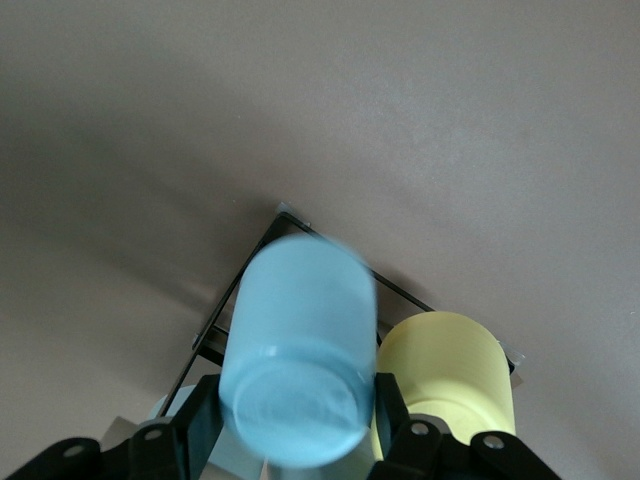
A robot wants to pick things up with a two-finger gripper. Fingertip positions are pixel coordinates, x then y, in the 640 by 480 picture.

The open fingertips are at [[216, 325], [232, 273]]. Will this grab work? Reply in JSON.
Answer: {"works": false, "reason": "finger_hits_object"}

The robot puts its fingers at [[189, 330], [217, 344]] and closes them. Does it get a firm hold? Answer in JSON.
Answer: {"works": true}

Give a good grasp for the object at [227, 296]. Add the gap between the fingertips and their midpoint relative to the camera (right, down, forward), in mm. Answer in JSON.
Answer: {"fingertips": [[186, 329], [220, 341]], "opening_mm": 26, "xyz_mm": [-86, 65, 277]}

